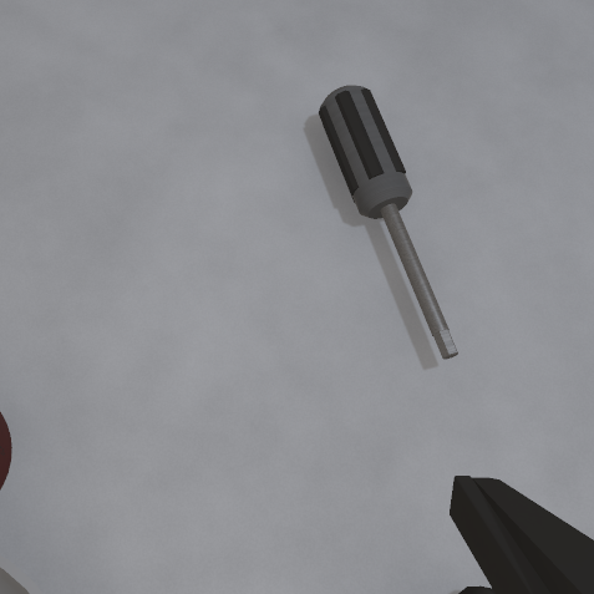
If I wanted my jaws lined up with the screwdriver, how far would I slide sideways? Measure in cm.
right by 9.0
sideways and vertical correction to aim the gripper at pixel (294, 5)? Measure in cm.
right by 6.6 and up by 8.5
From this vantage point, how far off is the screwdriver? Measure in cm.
29.4
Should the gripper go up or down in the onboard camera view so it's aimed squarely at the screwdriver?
up
